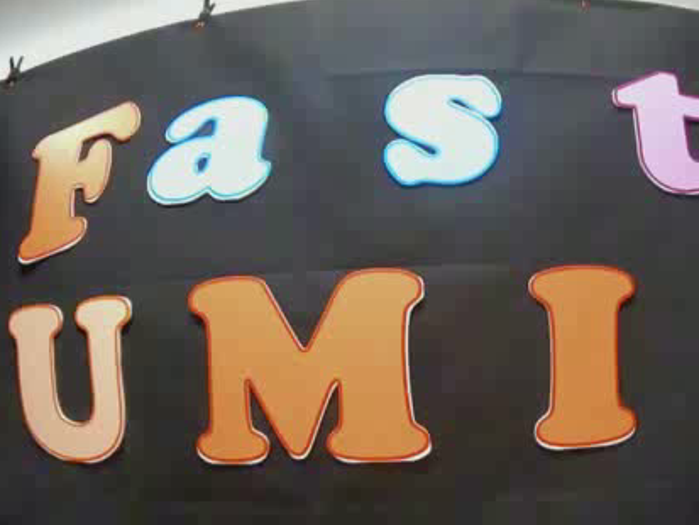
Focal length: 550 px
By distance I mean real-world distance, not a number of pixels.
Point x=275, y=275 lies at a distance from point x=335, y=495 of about 14.8 inches.
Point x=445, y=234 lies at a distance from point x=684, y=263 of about 14.7 inches.
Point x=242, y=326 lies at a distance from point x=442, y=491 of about 15.7 inches.
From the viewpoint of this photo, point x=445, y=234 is 32.0 inches away.
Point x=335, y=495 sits 28.4 inches from the camera.
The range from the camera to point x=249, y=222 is 34.7 inches.
